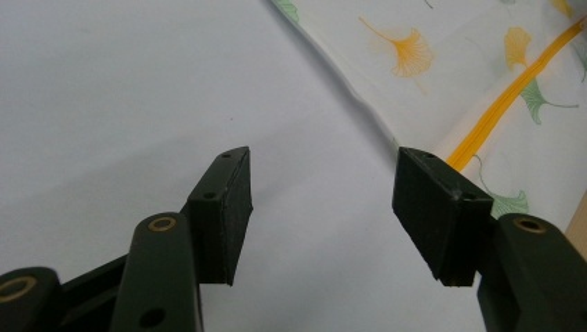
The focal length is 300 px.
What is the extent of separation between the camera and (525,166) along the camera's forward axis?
0.23 meters

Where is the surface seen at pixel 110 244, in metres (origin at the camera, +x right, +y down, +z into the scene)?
(-0.075, 0.032, 0.122)

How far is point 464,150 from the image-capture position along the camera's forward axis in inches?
8.18

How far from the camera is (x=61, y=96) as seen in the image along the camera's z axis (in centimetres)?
13.3

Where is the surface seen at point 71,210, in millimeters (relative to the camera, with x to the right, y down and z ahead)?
(-90, 18, 121)

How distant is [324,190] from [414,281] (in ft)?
0.23

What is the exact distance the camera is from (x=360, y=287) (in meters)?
0.15

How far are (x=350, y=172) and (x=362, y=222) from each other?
0.03 m

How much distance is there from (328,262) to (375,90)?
0.12 m

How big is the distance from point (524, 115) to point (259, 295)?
0.830 ft

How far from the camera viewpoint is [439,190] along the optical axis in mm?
78

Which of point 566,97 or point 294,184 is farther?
point 566,97

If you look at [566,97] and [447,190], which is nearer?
[447,190]

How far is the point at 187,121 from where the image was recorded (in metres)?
0.15

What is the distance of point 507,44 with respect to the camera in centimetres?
27.0

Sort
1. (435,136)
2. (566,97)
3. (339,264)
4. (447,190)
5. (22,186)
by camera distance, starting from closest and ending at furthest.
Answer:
(447,190) → (22,186) → (339,264) → (435,136) → (566,97)

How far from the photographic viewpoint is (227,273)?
0.255 feet

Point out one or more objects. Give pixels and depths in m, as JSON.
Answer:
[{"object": "white sheet", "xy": [125, 89], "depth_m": 0.144}, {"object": "bag", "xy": [483, 56], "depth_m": 0.252}]
